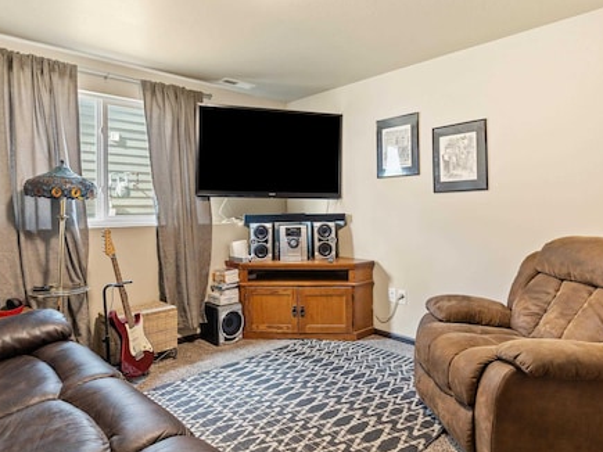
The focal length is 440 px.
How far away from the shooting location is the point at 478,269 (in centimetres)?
330

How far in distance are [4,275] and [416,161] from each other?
10.2 ft

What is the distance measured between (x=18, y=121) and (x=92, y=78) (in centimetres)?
70

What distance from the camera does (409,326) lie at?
3779 mm

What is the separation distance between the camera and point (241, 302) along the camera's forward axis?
3913 mm

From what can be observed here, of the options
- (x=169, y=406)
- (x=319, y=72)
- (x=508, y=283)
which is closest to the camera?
(x=169, y=406)

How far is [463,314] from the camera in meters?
2.62

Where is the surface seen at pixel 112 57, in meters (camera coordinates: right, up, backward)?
(-1.47, 1.31, -3.30)

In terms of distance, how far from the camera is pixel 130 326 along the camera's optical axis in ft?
10.0

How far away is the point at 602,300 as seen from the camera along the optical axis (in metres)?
2.20

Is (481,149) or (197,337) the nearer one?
(481,149)

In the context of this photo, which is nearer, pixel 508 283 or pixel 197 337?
pixel 508 283

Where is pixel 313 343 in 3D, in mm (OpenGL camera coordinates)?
(100, -970, -3726)

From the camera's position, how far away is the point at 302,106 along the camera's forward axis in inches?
184

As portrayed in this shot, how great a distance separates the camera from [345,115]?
423cm

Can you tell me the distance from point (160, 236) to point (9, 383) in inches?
77.3

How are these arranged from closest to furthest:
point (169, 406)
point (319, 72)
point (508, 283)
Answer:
point (169, 406), point (508, 283), point (319, 72)

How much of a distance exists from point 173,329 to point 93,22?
2232mm

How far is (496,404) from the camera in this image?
1779 mm

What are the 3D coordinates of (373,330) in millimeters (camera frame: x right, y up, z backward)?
(644, -934, -4033)

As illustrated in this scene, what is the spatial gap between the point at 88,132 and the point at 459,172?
2893mm

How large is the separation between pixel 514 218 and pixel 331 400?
5.75 feet

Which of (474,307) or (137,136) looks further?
(137,136)
